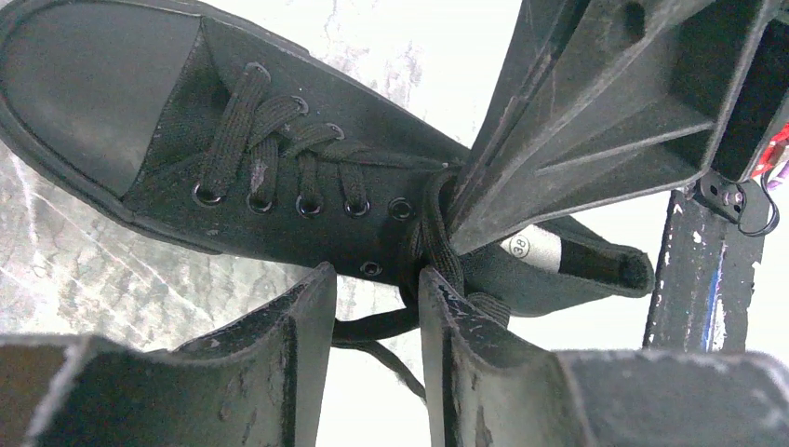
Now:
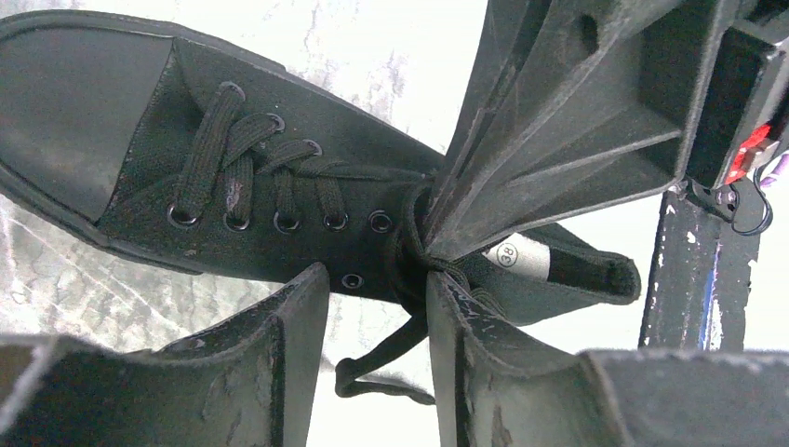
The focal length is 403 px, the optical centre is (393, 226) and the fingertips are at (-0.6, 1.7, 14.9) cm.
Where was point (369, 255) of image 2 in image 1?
[389, 242]
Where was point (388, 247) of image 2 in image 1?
[409, 235]
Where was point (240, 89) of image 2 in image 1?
[266, 71]
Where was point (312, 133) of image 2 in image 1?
[334, 117]
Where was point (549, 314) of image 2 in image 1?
[561, 305]
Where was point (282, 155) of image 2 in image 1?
[306, 139]
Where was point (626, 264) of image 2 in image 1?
[640, 258]
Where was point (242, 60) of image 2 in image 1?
[267, 42]
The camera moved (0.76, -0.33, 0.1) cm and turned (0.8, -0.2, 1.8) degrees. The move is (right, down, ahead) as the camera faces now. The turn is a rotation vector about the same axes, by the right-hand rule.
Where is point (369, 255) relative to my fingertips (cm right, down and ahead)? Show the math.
Same point in image 1: (389, 242)
Lens distortion: small
With the camera's turn undone = (389, 242) rotated by (-0.8, 0.2, -1.8) degrees = (391, 248)
Shift in x = 391 - 369 = 22 px
Pixels from centre = 391 - 393 = -2 px
Depth = (focal length * move right - pixels from centre * move ahead) / shift = (403 * 0.76 - (-2) * 0.1) / 22 = (306.28 - (-0.2)) / 22 = 306.48 / 22 = 13.9 cm
Right of the camera = (x - centre x) * depth / focal length = (369 - 393) * 13.9 / 403 = -0.8 cm
Down from the camera = (y - centre y) * depth / focal length = (255 - 226) * 13.9 / 403 = 1.0 cm
Offset = (right, down, depth) - fingertips = (-0.8, 1.0, 13.9) - (-0.6, 1.7, 14.9) = (-0.2, -0.7, -1.0) cm
Between the fingers? maybe
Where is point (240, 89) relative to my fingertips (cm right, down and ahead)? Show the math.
Same point in image 1: (266, 71)
Lens distortion: small
With the camera's turn undone = (266, 71) rotated by (-0.8, 0.2, -1.8) degrees = (264, 82)
Shift in x = 264 - 240 = 24 px
Pixels from centre = 264 - 393 = -129 px
Depth = (focal length * move right - pixels from centre * move ahead) / shift = (403 * 0.76 - (-129) * 0.1) / 24 = (306.28 - (-12.9)) / 24 = 319.18 / 24 = 13.3 cm
Right of the camera = (x - centre x) * depth / focal length = (240 - 393) * 13.3 / 403 = -5.0 cm
Down from the camera = (y - centre y) * depth / focal length = (89 - 226) * 13.3 / 403 = -4.5 cm
Offset = (right, down, depth) - fingertips = (-5.0, -4.5, 13.3) - (-0.6, 1.7, 14.9) = (-4.4, -6.2, -1.6) cm
Between the fingers? no
